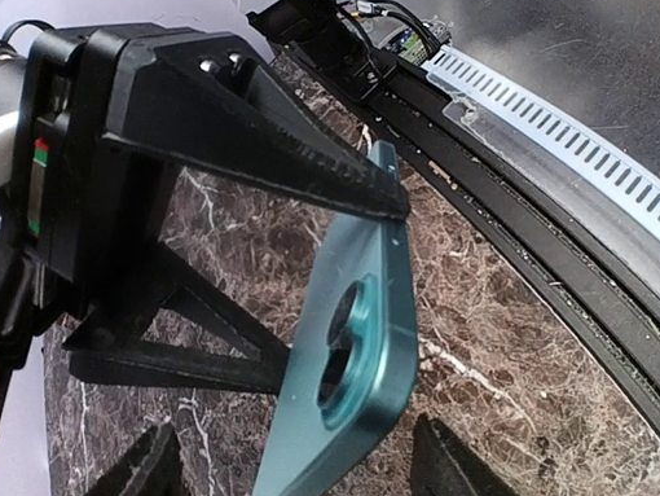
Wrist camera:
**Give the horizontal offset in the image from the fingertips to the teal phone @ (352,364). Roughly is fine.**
10 millimetres right

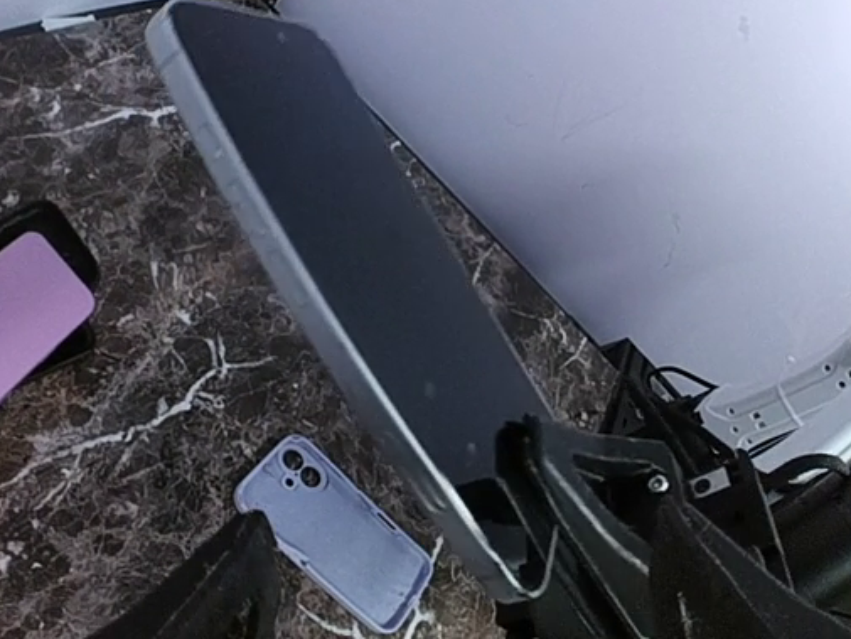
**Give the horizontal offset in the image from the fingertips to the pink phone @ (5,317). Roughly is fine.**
267 millimetres left

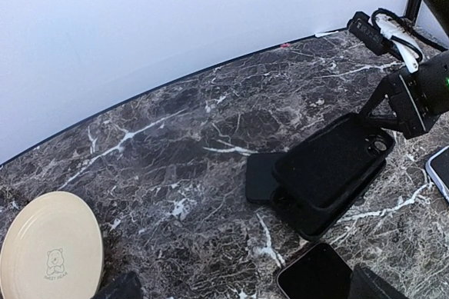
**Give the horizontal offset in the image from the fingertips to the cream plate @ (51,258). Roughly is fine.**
259 millimetres left

